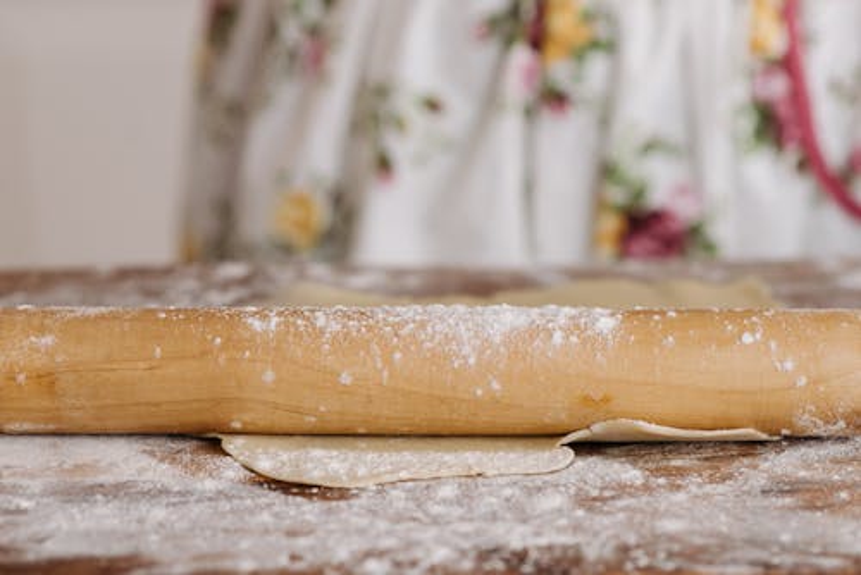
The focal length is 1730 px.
- Quick one: depth of the dough near <486, 450>?
- 71 centimeters.
